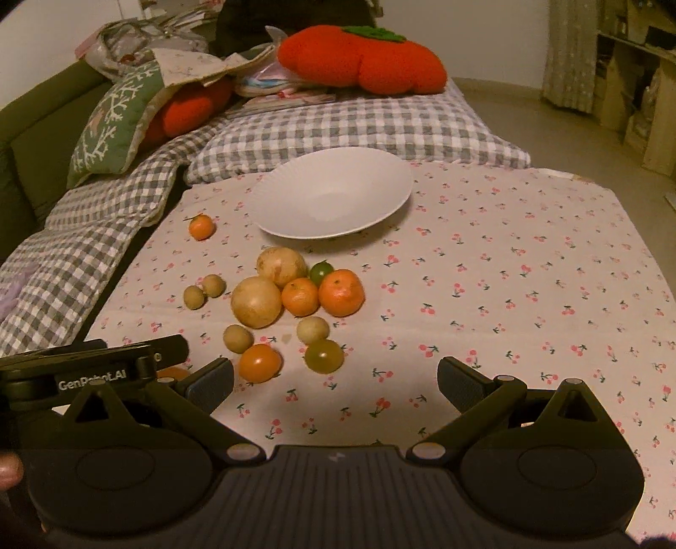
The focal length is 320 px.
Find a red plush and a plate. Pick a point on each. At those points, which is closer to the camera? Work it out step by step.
Red plush: pixel (363, 61), depth ≈ 40.0 cm
Plate: pixel (330, 199), depth ≈ 36.1 cm
Depths: 36.1 < 40.0
Closer: plate
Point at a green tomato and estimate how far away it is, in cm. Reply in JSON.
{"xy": [324, 356], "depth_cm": 22.3}
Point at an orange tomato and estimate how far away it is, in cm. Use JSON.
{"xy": [260, 363], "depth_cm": 22.5}
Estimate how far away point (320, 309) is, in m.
0.266
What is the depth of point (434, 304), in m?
0.256
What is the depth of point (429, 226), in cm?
31.5
